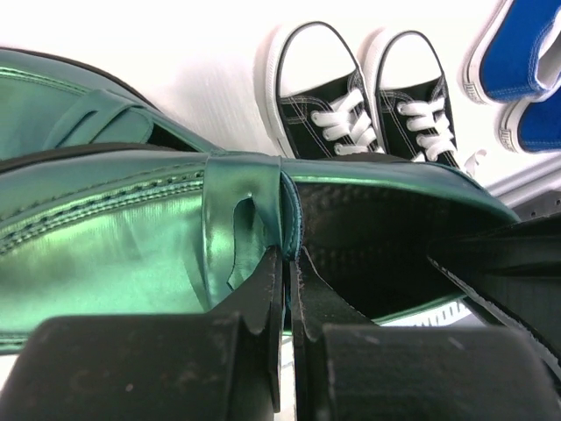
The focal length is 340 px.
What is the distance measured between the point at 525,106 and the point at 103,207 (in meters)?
0.418

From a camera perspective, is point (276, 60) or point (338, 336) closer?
point (338, 336)

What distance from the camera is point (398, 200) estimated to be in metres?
0.183

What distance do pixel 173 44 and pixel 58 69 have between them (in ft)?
0.297

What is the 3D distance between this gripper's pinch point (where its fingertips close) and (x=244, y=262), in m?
0.020

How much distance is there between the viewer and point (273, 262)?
0.391 feet

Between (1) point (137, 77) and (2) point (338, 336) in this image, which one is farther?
(1) point (137, 77)

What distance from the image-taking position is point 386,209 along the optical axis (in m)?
0.186

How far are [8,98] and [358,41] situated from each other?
0.938 feet

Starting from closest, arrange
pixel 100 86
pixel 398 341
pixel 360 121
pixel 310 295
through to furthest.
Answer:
pixel 398 341 < pixel 310 295 < pixel 100 86 < pixel 360 121

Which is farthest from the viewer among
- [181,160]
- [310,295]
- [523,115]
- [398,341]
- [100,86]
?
[523,115]

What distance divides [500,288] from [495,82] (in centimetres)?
26.5

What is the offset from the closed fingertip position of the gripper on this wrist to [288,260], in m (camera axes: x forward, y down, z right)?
(-0.024, -0.001, 0.000)

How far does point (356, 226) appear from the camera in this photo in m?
0.188

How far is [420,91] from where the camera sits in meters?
0.310

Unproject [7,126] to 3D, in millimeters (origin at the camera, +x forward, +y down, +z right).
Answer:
(223, -56, -183)

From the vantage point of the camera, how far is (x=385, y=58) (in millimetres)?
304

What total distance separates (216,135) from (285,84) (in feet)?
0.255

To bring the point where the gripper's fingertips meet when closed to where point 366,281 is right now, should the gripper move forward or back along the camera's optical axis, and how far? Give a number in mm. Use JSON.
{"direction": "forward", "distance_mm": 47}

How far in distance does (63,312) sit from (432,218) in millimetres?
185

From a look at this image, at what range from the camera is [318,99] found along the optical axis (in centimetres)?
28.4

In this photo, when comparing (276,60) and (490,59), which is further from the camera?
(490,59)

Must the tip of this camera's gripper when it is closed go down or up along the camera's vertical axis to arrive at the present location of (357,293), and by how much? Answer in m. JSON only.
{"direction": "down", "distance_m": 0.027}

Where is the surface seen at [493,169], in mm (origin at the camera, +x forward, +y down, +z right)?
(405, -49, 249)

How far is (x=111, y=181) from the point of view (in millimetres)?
133

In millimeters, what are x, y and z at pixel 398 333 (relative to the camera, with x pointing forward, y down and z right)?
(33, 12, 11)

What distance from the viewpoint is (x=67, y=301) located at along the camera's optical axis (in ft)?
0.471
